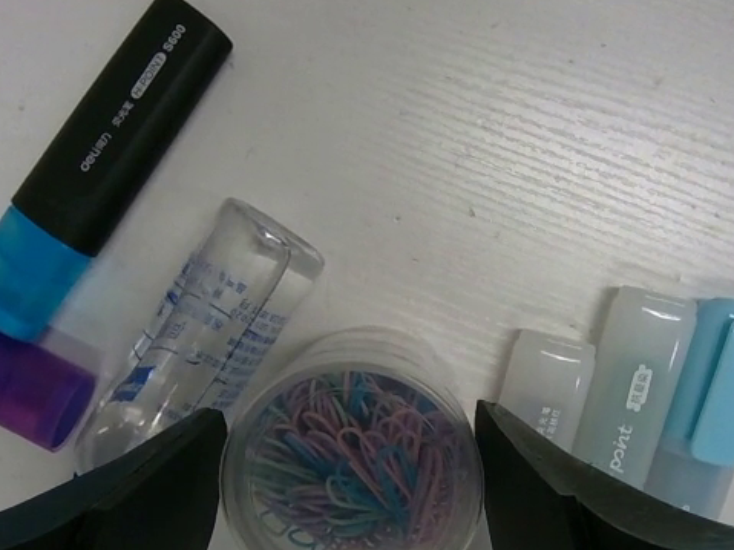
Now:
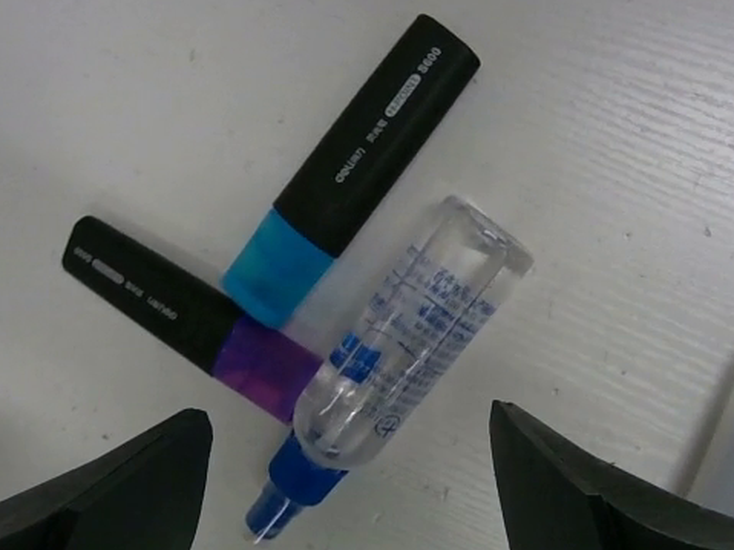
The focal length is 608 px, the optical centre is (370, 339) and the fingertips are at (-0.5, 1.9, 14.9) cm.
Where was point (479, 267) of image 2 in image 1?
[266, 274]
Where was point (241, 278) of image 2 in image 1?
out of view
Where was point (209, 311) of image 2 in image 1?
out of view
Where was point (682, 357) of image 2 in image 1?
[460, 339]
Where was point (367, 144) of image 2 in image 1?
[113, 129]
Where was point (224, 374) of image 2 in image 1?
out of view
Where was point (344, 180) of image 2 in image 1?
[90, 168]
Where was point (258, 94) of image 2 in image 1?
out of view
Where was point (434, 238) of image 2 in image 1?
[212, 241]
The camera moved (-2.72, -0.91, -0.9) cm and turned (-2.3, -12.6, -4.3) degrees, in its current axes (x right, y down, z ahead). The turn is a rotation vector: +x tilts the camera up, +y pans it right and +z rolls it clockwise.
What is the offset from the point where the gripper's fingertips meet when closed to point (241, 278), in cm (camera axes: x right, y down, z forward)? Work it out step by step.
Same point in image 1: out of view, so can't triangulate
Estimated depth: about 19.8 cm
Right of the camera = (x - centre x) * depth / focal length = (241 - 370) * 19.8 / 608 = -4.2 cm
Down from the camera = (y - centre y) * depth / focal length = (278 - 339) * 19.8 / 608 = -2.0 cm
Offset = (right, down, depth) - fingertips = (-4.2, -2.0, 19.8) - (-0.5, 1.9, 14.9) = (-3.7, -3.9, 4.9) cm
Would the fingertips close on that exact spot? no
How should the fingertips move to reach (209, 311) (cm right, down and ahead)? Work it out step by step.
Same point in image 1: out of view, so can't triangulate
Estimated depth: about 20.5 cm
Right of the camera = (x - centre x) * depth / focal length = (209 - 370) * 20.5 / 608 = -5.4 cm
Down from the camera = (y - centre y) * depth / focal length = (311 - 339) * 20.5 / 608 = -0.9 cm
Offset = (right, down, depth) - fingertips = (-5.4, -0.9, 20.5) - (-0.5, 1.9, 14.9) = (-4.9, -2.8, 5.6) cm
Would the fingertips close on that exact spot? no
